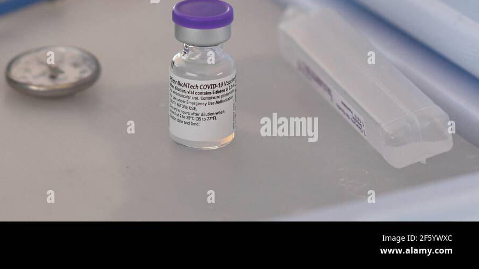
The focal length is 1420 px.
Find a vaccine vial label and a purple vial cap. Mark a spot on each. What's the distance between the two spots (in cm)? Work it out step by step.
Vaccine vial label: pixel (201, 108), depth ~ 34.4 cm
Purple vial cap: pixel (202, 14), depth ~ 34.2 cm
Gap across the image ~ 2.3 cm
Depth gap = 34.4 - 34.2 = 0.2 cm
Distance = sqrt(gap across the image**2 + depth gap**2) = sqrt(2.3**2 + 0.2**2) = 2.3 cm
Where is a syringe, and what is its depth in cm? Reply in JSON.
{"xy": [12, 5], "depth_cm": 41.7}
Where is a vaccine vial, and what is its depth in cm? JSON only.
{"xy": [201, 76], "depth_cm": 34.4}
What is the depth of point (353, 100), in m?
0.353
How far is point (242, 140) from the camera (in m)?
0.355
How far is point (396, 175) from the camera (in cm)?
33.9
